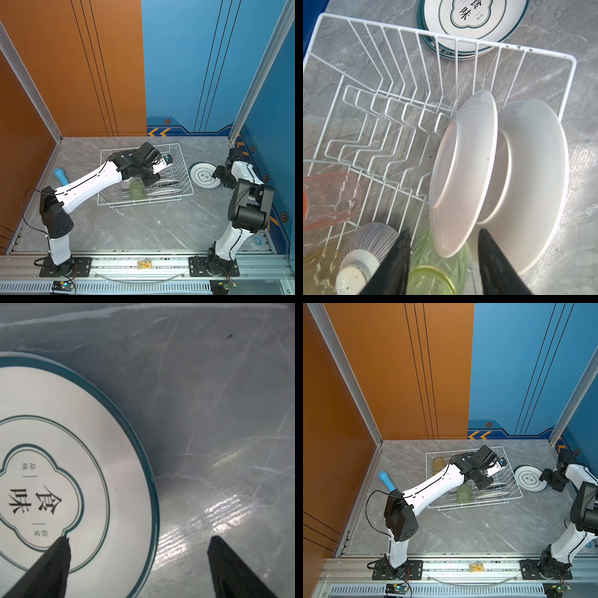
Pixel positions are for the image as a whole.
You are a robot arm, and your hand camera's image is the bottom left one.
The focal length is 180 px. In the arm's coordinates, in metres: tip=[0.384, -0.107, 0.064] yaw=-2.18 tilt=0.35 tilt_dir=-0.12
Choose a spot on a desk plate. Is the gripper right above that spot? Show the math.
Desk plate: pixel (28, 424)
Going straight down, the gripper lands at: (145, 522)
Gap right in the picture ~ -0.083 m
Gap up in the picture ~ 0.056 m
Picture right, in the arm's axes = (cos(yaw), sin(yaw)) = (cos(-2.18), sin(-2.18)) = (-0.572, -0.820)
Picture up, in the arm's axes = (-sin(yaw), cos(yaw)) = (0.820, -0.572)
Move = gap right * picture right + gap up * picture up = -0.083 * (-0.572, -0.820) + 0.056 * (0.820, -0.572) = (0.093, 0.036) m
Goal = tip + move = (0.384, -0.107) + (0.093, 0.036) = (0.477, -0.071) m
Distance to move = sqrt(0.093**2 + 0.036**2) = 0.100 m
Lined up (within 0.02 m)? 0.100 >= 0.02, so no
